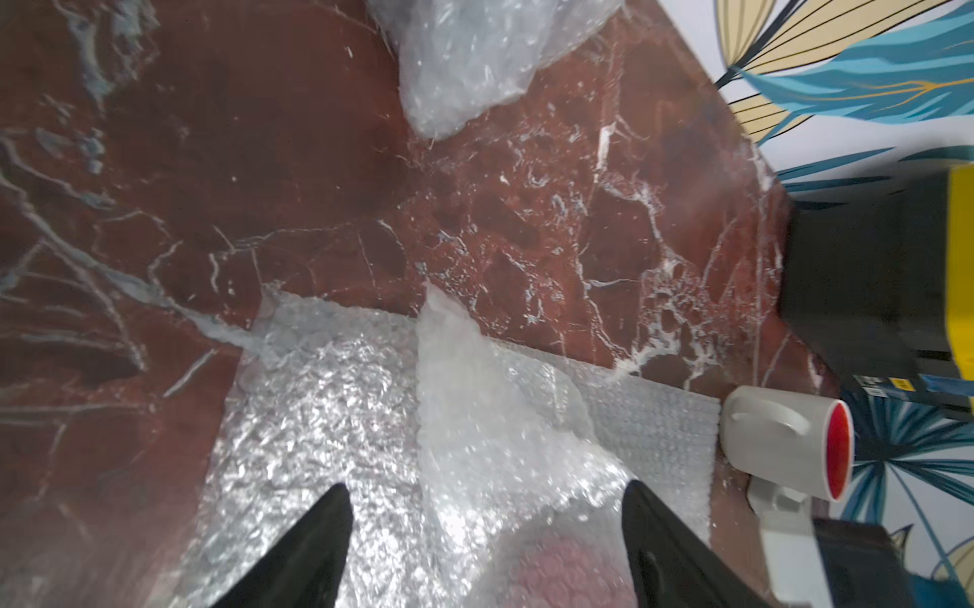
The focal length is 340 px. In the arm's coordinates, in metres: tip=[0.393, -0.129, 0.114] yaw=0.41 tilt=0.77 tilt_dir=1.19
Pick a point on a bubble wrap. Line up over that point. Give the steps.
Bubble wrap: pixel (319, 425)
Where the gripper would land: (380, 416)
Error right in the picture ~ -0.028 m
Error up in the picture ~ 0.000 m
Picture right, in the arm's axes = (cos(yaw), sin(yaw)) = (cos(0.41), sin(0.41)) = (0.917, 0.399)
Picture up, in the arm's axes = (-sin(yaw), cos(yaw)) = (-0.399, 0.917)
Move = error right * picture right + error up * picture up = -0.028 * (0.917, 0.399) + 0.000 * (-0.399, 0.917) = (-0.026, -0.011) m
Target = tip + move = (0.393, -0.129) + (-0.026, -0.011) = (0.367, -0.140) m
Length of the move = sqrt((-0.026)**2 + (-0.011)**2) = 0.028 m
Lined up already (within 0.02 m)? 0.028 >= 0.02, so no
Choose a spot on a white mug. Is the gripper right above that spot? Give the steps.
White mug: pixel (786, 433)
Where the gripper would land: (380, 416)
Error right in the picture ~ 0.340 m
Error up in the picture ~ -0.050 m
Picture right, in the arm's axes = (cos(yaw), sin(yaw)) = (cos(0.41), sin(0.41)) = (0.917, 0.399)
Picture up, in the arm's axes = (-sin(yaw), cos(yaw)) = (-0.399, 0.917)
Move = error right * picture right + error up * picture up = 0.340 * (0.917, 0.399) + (-0.050) * (-0.399, 0.917) = (0.332, 0.090) m
Target = tip + move = (0.393, -0.129) + (0.332, 0.090) = (0.725, -0.039) m
Length of the move = sqrt(0.332**2 + 0.090**2) = 0.344 m
Lined up (within 0.02 m)? 0.344 >= 0.02, so no
